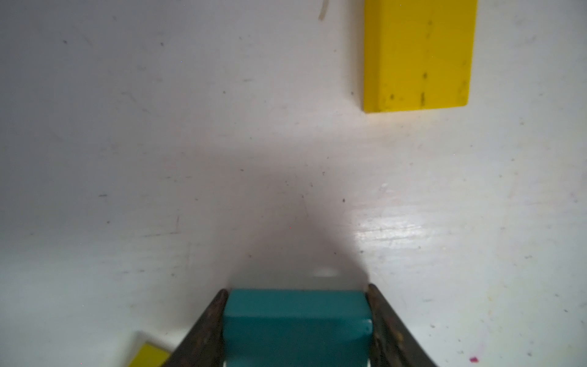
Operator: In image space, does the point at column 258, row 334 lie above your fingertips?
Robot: No.
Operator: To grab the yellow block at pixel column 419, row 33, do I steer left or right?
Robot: Hmm, right.
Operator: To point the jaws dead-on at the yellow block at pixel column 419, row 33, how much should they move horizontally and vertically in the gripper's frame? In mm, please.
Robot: You'd move 35 mm right and 96 mm up.
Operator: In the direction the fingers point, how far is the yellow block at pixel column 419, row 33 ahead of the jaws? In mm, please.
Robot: Around 6 mm forward.
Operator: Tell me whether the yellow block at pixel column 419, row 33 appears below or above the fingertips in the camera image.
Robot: The yellow block at pixel column 419, row 33 appears above the fingertips in the camera image.
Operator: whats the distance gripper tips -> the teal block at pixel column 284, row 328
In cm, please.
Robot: 1.8 cm away.
